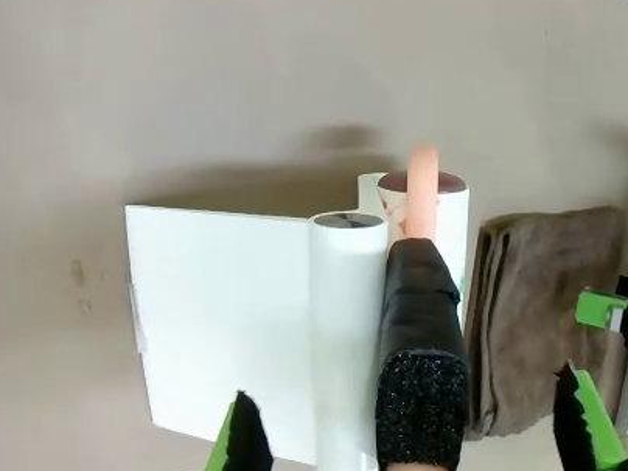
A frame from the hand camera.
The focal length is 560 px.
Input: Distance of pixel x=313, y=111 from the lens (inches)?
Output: It's 10.2 inches away.
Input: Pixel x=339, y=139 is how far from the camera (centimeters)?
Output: Around 27.1 centimeters.
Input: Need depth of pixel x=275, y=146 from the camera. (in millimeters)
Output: Somewhere near 254 millimeters.
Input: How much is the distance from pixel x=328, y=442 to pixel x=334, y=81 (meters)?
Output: The distance is about 0.163 meters.
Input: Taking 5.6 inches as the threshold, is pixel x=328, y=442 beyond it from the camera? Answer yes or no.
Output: Yes.
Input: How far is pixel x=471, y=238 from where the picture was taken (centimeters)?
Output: 33.4 centimeters or so.
